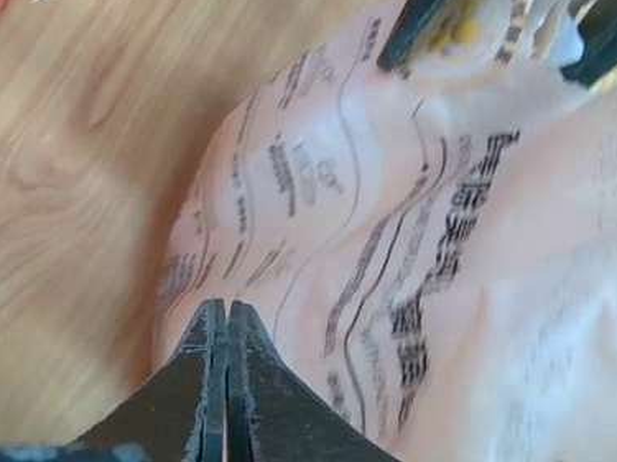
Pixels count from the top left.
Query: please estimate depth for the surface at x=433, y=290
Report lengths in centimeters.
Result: The surface at x=433, y=290 sits about 19.3 cm away.
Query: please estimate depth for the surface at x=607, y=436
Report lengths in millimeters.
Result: Around 145 mm.
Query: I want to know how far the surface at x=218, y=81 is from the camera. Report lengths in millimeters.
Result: Estimated at 383 mm.
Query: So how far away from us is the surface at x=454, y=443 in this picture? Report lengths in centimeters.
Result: Close to 16.4 cm.
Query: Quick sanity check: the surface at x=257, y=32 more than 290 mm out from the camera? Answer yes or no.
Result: Yes.
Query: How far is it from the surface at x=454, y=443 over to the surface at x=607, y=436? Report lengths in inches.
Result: About 1.3 in, straight-line.
